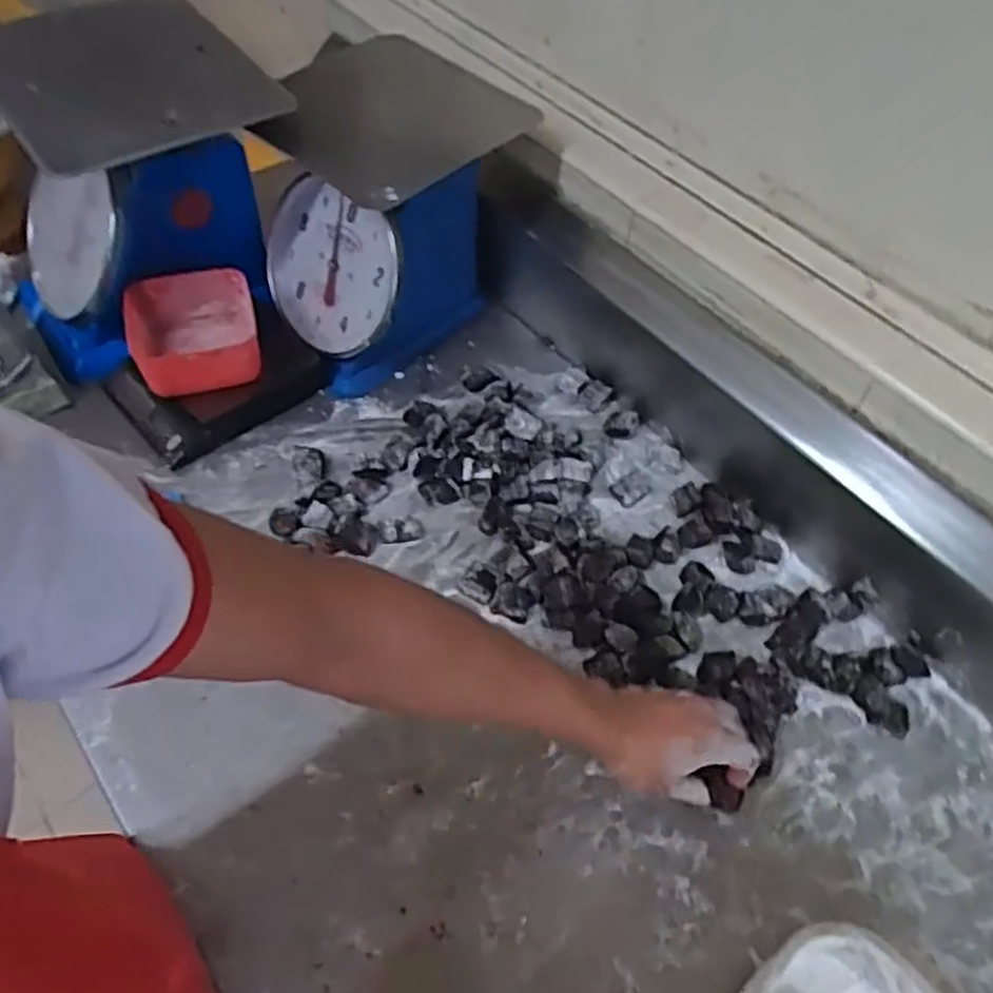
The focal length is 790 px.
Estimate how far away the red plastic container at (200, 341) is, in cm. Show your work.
Endpoints: (125, 341), (256, 320)
Physical size ≈ 14.5 cm
Apparent size = √((256 − 125)² + (341 − 320)²) = 133 px
Depth = focal length × physical size / apparent size = 790 × 14.5 / 133 = 86.1 cm
